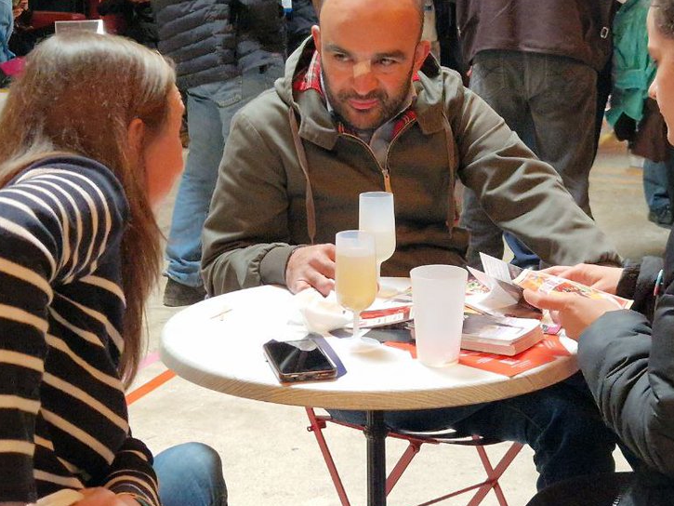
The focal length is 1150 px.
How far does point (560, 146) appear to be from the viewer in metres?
4.23

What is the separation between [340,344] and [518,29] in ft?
8.62

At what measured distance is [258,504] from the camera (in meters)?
2.89

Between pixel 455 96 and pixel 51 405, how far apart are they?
1.33 metres

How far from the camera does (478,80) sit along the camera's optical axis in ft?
14.2

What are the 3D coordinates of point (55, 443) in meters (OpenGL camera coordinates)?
(-0.33, -0.22, -1.36)

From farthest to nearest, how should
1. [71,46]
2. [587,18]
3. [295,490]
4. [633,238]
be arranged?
[633,238] > [587,18] > [295,490] > [71,46]

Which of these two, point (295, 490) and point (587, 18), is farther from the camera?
point (587, 18)

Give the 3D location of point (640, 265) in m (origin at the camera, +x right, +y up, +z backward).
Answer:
(0.54, -0.02, -2.01)

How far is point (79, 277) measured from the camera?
53.0 inches

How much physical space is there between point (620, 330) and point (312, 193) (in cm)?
92

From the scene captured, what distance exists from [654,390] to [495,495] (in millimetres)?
1612

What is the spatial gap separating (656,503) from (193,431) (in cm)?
210

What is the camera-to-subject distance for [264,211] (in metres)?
2.32

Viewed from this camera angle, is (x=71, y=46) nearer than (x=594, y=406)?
Yes

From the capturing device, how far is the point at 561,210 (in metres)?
2.33

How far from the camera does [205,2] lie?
160 inches

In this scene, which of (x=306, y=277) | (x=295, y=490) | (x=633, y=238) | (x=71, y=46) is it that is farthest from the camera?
(x=633, y=238)

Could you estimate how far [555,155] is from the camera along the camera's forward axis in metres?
4.26

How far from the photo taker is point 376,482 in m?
1.98

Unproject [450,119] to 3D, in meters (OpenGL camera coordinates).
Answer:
(0.24, 0.28, -2.44)

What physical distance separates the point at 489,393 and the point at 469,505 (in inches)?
32.5

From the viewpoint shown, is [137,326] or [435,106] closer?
[137,326]
